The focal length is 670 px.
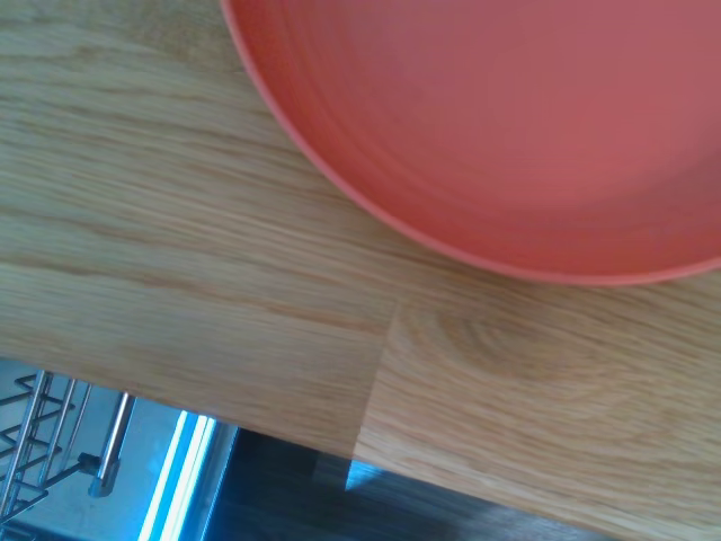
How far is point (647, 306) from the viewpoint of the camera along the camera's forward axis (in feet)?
0.742

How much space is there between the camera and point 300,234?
0.228m

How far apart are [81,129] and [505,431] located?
0.174 metres

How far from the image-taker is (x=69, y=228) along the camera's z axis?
0.751ft

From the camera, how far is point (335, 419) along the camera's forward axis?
226 millimetres

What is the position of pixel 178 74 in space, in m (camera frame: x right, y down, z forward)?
(-0.064, -0.067, 0.229)

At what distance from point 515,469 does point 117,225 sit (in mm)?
156

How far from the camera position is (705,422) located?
0.225 metres

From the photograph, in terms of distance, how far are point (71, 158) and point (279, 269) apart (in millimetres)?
79

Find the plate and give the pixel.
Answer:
[531, 125]

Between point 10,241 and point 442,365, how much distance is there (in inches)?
5.93

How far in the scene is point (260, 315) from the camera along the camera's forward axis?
22.7cm

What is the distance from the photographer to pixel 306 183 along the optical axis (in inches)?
8.99

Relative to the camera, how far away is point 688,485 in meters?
0.225

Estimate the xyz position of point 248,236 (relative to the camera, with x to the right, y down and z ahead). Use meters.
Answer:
(-0.041, -0.013, 0.228)
